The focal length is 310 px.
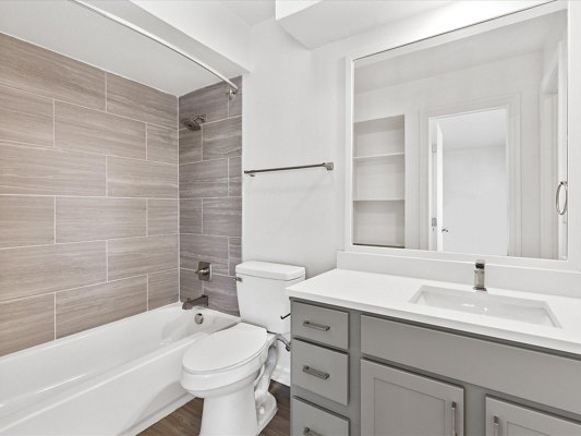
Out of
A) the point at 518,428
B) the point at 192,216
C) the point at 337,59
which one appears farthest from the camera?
the point at 192,216

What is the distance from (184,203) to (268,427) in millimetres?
1749

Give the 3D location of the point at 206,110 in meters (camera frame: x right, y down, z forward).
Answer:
(-0.66, -0.85, 2.46)

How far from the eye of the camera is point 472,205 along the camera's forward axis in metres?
1.48

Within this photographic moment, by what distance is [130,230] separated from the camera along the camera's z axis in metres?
2.31

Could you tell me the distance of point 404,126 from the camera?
1.65 meters

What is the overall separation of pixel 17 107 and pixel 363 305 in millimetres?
2136

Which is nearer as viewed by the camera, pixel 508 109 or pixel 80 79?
pixel 508 109

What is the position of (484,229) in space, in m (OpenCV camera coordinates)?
(0.89, 0.05, 1.46)

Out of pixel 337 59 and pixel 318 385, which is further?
pixel 337 59

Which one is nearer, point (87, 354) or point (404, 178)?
point (404, 178)

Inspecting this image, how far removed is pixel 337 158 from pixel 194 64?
3.89 ft

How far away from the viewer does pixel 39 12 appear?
1.56 metres

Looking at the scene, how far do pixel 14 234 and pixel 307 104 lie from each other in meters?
1.87

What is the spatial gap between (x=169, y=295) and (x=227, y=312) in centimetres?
59

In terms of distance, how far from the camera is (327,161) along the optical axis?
1895mm

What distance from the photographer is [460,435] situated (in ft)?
3.29

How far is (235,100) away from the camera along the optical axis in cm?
230

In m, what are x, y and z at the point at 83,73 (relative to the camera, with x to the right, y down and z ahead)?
(-1.37, -0.95, 2.04)

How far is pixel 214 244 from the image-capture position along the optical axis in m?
2.43

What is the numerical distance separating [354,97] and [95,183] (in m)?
1.79

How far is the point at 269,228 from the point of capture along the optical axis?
2.14 m

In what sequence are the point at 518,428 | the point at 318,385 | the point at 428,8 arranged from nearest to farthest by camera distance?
1. the point at 518,428
2. the point at 318,385
3. the point at 428,8
